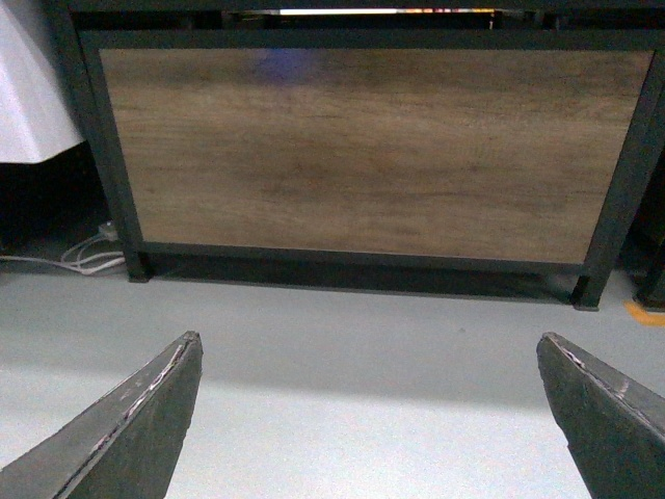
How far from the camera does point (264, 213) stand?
88.3cm

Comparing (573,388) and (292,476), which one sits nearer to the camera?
(573,388)

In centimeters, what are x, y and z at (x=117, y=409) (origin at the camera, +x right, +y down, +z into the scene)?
(-3.7, 2.7, 7.2)

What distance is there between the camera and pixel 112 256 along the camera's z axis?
113.4 centimetres

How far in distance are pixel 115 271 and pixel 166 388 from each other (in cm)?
113.7

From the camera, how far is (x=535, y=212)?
0.822 meters

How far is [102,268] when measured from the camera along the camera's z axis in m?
1.082

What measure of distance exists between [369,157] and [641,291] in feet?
2.389

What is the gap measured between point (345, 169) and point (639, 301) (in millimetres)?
756

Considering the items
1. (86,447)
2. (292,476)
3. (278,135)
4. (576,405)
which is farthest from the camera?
(278,135)

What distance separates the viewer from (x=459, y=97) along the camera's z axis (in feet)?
2.387

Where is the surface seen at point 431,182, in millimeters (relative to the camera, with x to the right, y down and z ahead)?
(194, -141, 811)

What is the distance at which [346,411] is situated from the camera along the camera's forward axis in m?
0.711

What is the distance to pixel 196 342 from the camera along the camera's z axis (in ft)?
0.317

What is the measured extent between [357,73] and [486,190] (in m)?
0.333

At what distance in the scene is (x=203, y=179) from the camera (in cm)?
85.7

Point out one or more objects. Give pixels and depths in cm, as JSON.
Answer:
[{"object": "wood panel", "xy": [364, 146], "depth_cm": 78.7}]
